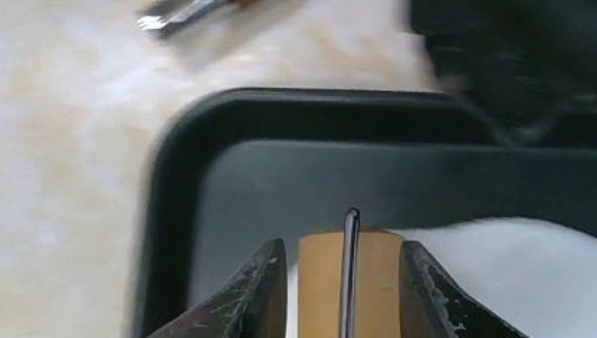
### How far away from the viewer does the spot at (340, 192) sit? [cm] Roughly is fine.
Around 26 cm.

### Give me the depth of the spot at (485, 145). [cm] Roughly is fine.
Approximately 25 cm.

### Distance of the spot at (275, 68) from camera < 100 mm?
no

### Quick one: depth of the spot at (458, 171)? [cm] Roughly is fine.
Roughly 25 cm from the viewpoint.

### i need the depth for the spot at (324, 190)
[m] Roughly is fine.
About 0.26 m from the camera.

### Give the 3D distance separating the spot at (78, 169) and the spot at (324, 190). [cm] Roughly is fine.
Close to 11 cm.

